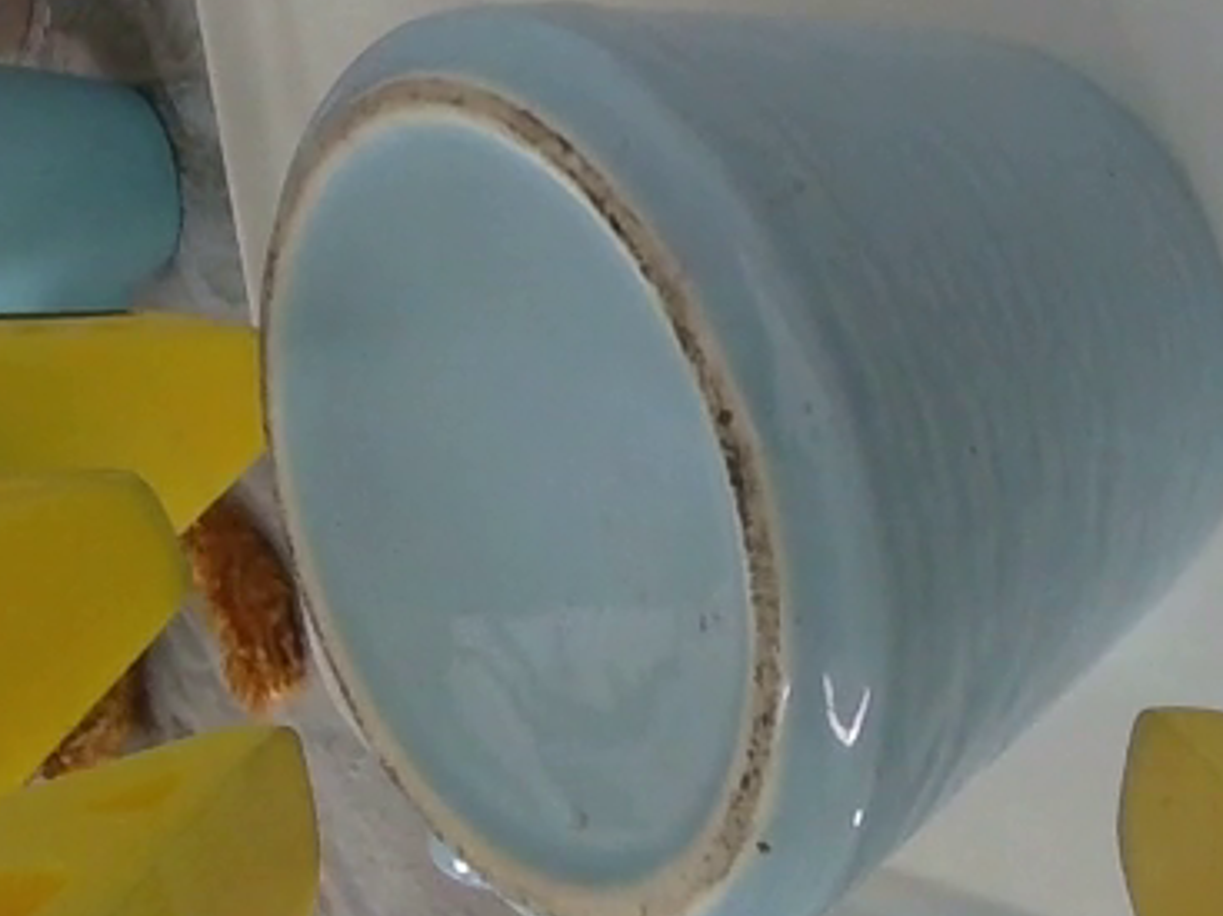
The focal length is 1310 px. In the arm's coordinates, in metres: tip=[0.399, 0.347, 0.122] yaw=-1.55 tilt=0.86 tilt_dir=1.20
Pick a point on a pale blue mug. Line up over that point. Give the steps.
Pale blue mug: at (754, 384)
Where the gripper would land: (892, 692)
Gap right in the picture ≈ -0.007 m
Gap up in the picture ≈ 0.025 m
Picture right, in the arm's axes = (cos(yaw), sin(yaw)) = (cos(-1.55), sin(-1.55)) = (0.021, -1.000)
Picture up, in the arm's axes = (-sin(yaw), cos(yaw)) = (1.000, 0.021)
Move = gap right × picture right + gap up × picture up = -0.007 × (0.021, -1.000) + 0.025 × (1.000, 0.021) = (0.025, 0.008) m
New position = tip + move = (0.399, 0.347) + (0.025, 0.008) = (0.424, 0.355) m
Distance to move = √(0.025² + 0.008²) = 0.026 m
Lined up already (within 0.02 m)? 0.026 ≥ 0.02, so no
